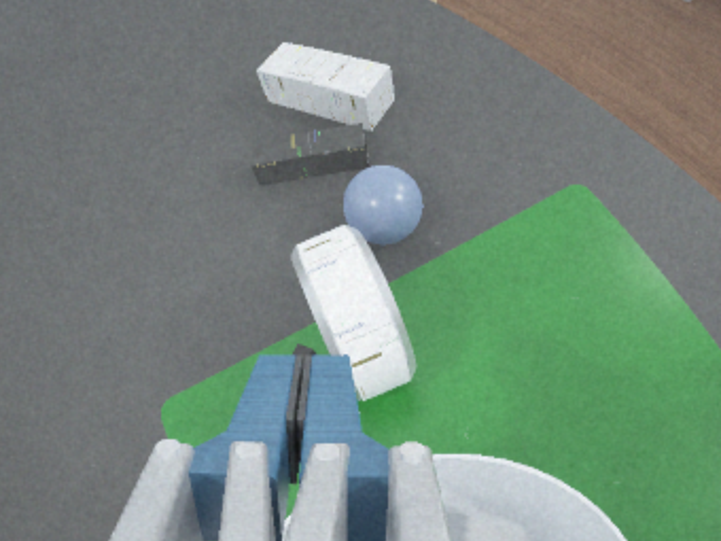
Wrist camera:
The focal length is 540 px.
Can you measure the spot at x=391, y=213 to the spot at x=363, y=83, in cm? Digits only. 11.9
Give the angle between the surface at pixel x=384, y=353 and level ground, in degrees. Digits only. 58
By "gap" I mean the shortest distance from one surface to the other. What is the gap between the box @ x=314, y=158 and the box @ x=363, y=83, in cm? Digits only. 1.3
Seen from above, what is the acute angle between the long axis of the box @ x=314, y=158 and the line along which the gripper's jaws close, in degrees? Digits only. 3
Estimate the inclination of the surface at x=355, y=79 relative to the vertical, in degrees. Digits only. 90
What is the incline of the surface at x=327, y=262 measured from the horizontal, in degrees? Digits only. 11
